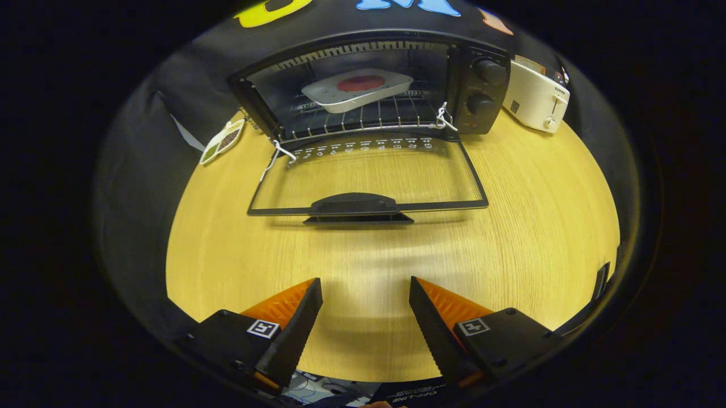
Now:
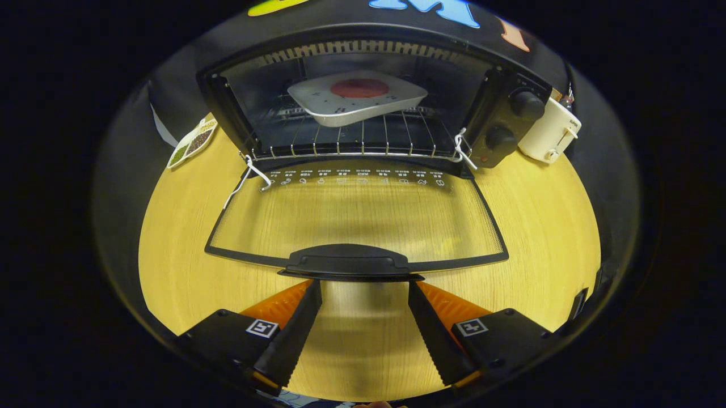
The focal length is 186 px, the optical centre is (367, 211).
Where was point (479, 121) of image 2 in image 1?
[456, 92]
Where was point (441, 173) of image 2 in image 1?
[430, 138]
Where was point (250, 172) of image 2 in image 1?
[279, 152]
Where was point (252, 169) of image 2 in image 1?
[280, 150]
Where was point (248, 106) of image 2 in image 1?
[272, 103]
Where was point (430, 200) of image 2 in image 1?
[427, 162]
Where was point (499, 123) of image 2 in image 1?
[473, 91]
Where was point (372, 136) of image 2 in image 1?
[371, 117]
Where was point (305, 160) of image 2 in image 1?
[320, 138]
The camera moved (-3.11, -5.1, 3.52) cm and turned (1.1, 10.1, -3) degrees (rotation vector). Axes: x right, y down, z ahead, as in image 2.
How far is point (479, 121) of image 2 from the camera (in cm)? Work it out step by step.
Match in image 1: (456, 92)
Lens distortion: too large to triangulate
Estimated depth ≈ 14.3 cm
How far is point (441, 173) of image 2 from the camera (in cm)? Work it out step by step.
Match in image 1: (430, 138)
Lens distortion: too large to triangulate
Estimated depth ≈ 17.8 cm
